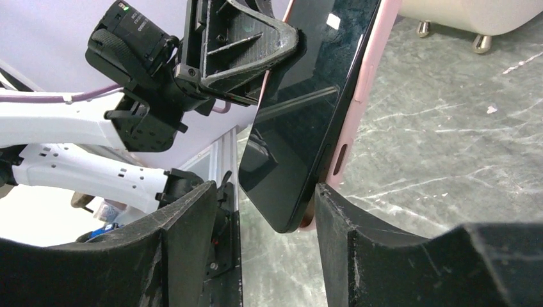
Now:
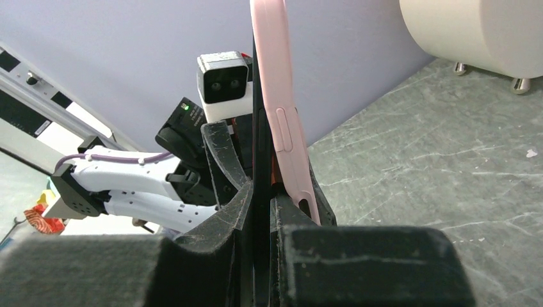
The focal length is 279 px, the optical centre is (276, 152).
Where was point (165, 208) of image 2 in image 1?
[102, 172]
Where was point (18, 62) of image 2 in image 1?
out of view
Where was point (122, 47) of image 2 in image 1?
out of view
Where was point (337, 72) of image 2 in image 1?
hidden
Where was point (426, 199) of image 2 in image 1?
[390, 158]
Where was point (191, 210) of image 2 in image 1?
[135, 175]
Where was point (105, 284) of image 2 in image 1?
on the gripper
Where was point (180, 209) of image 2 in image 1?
[121, 174]
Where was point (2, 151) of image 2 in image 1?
out of view
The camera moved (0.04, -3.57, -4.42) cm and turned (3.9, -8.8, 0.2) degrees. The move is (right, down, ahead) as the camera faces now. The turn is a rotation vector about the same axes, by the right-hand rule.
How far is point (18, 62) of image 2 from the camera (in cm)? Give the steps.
In image 1: out of view, so can't triangulate
Estimated depth: about 72.5 cm
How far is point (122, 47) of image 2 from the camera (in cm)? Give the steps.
In image 1: out of view, so can't triangulate
Estimated depth: about 64.6 cm
